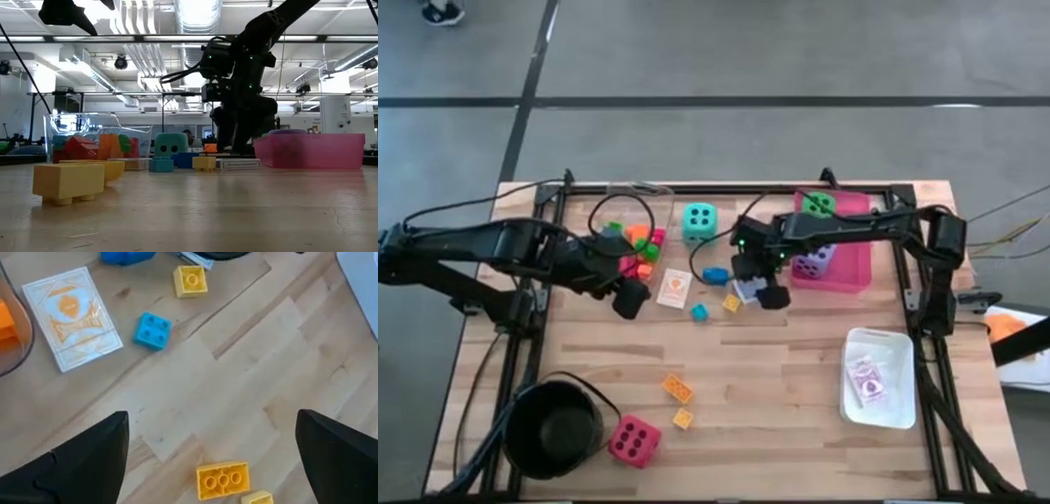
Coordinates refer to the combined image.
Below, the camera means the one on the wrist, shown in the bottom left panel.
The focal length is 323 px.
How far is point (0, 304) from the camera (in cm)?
24.9
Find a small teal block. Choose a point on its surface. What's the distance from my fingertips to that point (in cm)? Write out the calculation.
Where the fingertips would meet: at (215, 423), depth: about 11.0 cm
Small teal block: at (154, 331), depth: about 34.7 cm
Forward = object depth - fingertip depth = 34.7 - 11.0 = 23.7 cm
Right of the fingertips: about -4.4 cm
Down from the fingertips: about -5.7 cm
Distance = sqrt(forward^2 + right^2 + down^2) = sqrt(23.7^2 + (-4.4)^2 + (-5.7)^2) = 24.8 cm
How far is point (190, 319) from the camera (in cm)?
38.9
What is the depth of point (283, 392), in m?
0.430
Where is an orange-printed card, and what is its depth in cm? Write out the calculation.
Pixel: (72, 319)
Opposite edges: (53, 276), (92, 360)
Apparent size = sqrt((92 - 53)^2 + (360 - 276)^2) = 93 px
True size: about 9.0 cm
Depth = focal length * true size / apparent size = 323 * 9.0 / 93 = 31.3 cm
